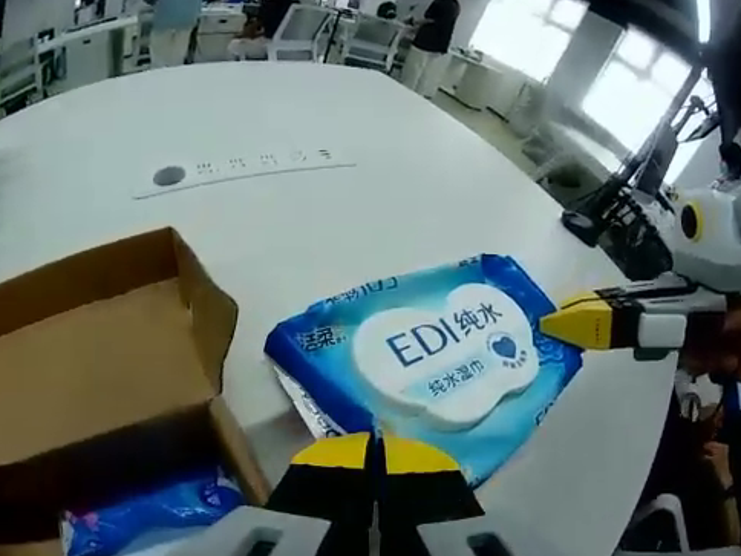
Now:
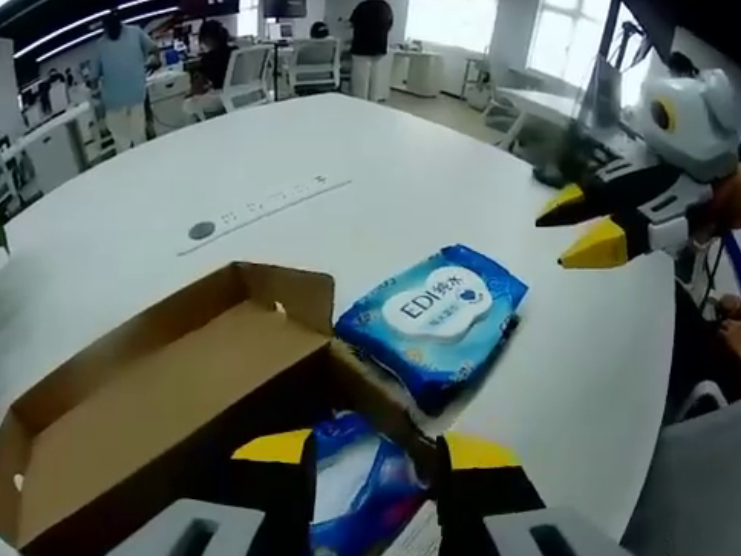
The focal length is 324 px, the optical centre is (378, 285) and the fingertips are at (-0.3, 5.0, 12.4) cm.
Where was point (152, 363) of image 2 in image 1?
[61, 323]
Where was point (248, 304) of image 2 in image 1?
[172, 284]
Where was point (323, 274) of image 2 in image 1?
[230, 300]
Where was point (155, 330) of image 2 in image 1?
[70, 284]
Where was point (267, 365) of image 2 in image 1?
[149, 392]
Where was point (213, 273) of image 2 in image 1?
[146, 234]
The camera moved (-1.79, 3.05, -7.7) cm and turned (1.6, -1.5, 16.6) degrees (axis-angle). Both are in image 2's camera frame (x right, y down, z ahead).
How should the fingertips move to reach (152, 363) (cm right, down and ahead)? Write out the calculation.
Match in image 1: (61, 323)
Lens distortion: too large to triangulate
Depth by eye ≈ 22.4 cm
Right of the camera ≈ -19.6 cm
Down from the camera ≈ 6.8 cm
From the fingertips = (right, down, depth) − fingertips = (-19.6, 6.8, 22.4) − (-0.3, 5.0, 12.4) = (-19.3, 1.8, 10.0) cm
Between the fingers? no
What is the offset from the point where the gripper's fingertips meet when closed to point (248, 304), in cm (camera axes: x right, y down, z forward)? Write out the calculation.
Match in image 1: (172, 284)
Lens distortion: too large to triangulate
Depth by eye ≈ 28.4 cm
Right of the camera ≈ -12.1 cm
Down from the camera ≈ 1.7 cm
From the fingertips = (right, down, depth) − fingertips = (-12.1, 1.7, 28.4) − (-0.3, 5.0, 12.4) = (-11.8, -3.3, 16.0) cm
Between the fingers? no
